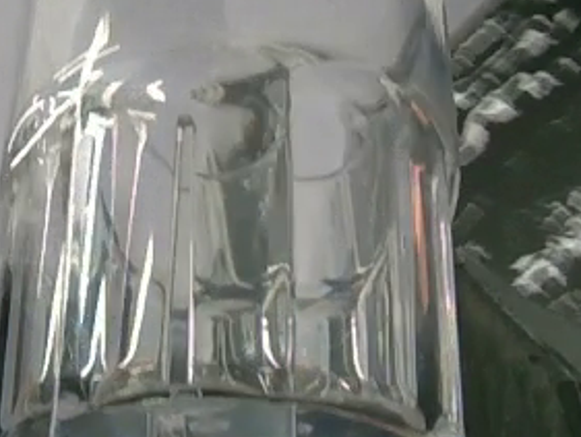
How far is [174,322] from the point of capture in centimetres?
9.6

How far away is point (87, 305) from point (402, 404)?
0.040 m

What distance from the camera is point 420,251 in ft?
0.366

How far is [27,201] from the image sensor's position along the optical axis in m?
0.111

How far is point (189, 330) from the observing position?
0.095m

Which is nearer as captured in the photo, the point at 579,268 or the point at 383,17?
the point at 383,17

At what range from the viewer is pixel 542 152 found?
58.5cm

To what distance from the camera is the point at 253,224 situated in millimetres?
101

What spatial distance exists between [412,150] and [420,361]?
0.030m

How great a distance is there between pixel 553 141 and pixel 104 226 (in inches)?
20.73

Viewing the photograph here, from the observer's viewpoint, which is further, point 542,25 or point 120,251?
point 542,25

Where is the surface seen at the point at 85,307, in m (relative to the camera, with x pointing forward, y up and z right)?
(0.098, -0.011, -0.025)

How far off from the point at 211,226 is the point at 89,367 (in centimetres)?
2.2

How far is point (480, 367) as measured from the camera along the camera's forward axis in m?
0.125

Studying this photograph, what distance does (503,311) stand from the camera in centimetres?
11.4

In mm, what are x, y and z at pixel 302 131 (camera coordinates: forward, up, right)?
(106, 11, 1)

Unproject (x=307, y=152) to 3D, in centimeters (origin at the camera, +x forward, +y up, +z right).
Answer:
(10.5, 0.9, 0.2)

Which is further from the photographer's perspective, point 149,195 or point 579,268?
point 579,268

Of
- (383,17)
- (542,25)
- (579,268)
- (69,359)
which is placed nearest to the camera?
(69,359)

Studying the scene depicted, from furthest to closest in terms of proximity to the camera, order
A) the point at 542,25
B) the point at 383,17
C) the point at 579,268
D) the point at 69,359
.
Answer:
the point at 542,25, the point at 579,268, the point at 383,17, the point at 69,359

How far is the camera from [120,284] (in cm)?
9.8

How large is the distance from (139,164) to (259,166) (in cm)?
1.5
